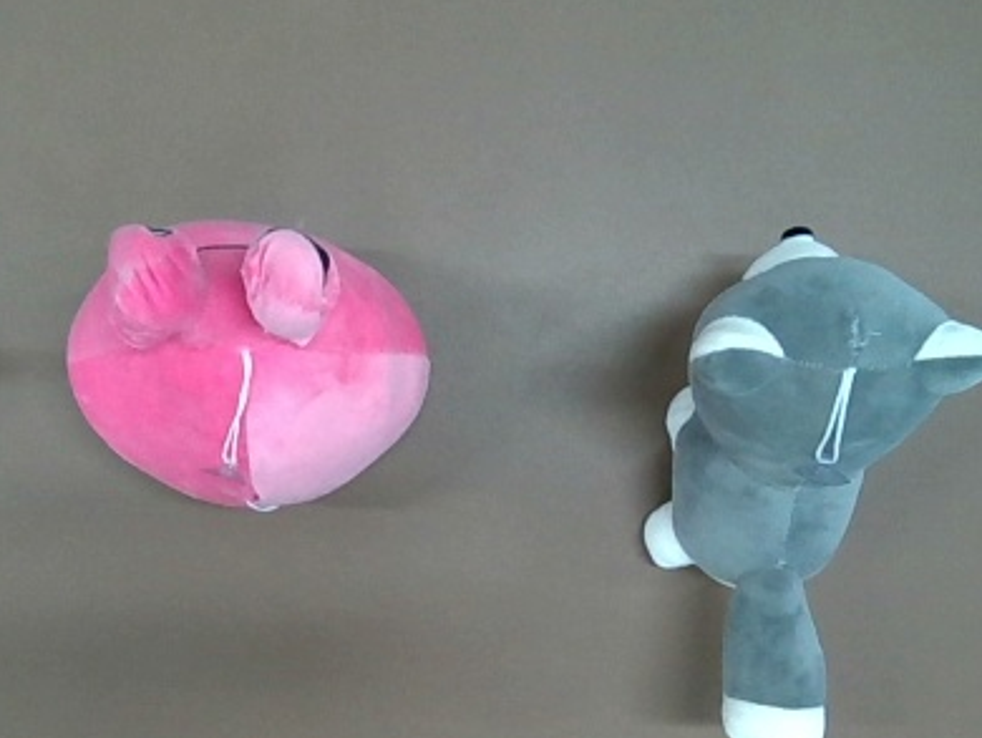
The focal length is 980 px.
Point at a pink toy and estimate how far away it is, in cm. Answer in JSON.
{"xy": [250, 366], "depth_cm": 45.2}
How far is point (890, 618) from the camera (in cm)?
60.7
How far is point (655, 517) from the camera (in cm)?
59.2
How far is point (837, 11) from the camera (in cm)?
56.4
